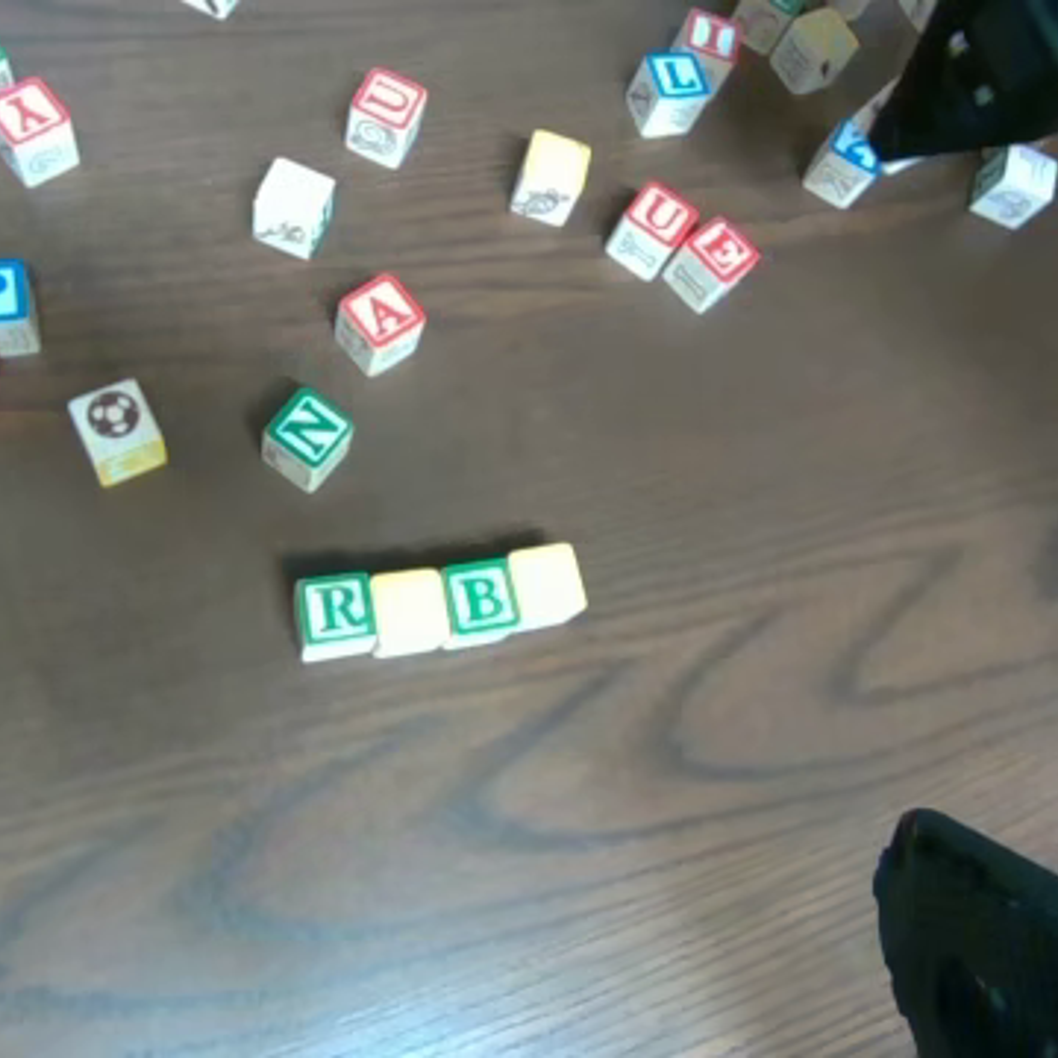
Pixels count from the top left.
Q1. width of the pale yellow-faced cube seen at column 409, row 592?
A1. 3.1 cm

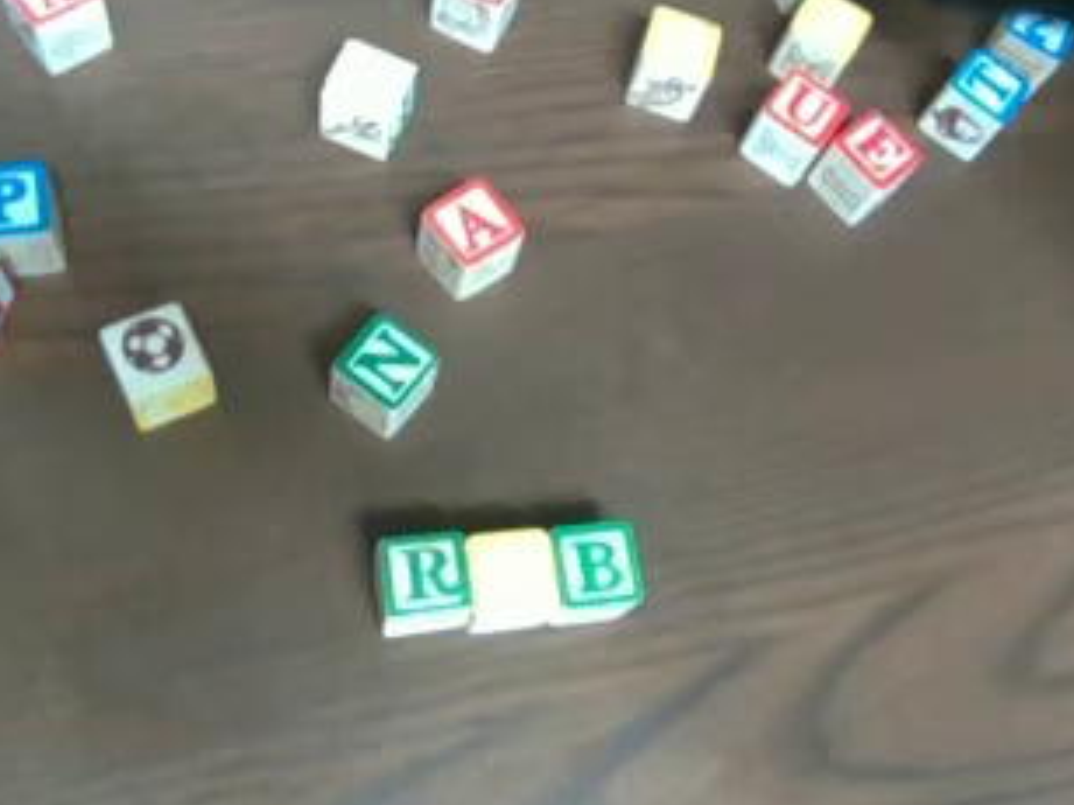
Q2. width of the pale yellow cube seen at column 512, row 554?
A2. 3.0 cm

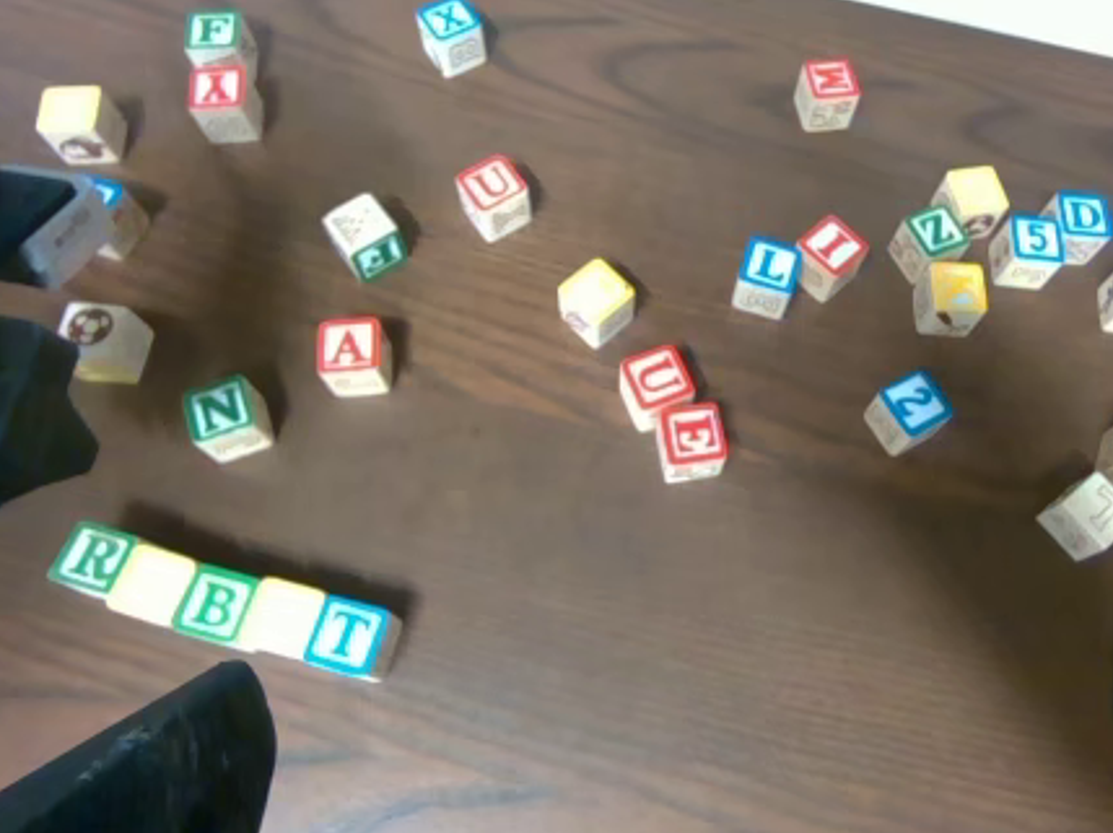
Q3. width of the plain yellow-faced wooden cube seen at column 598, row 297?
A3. 3.7 cm

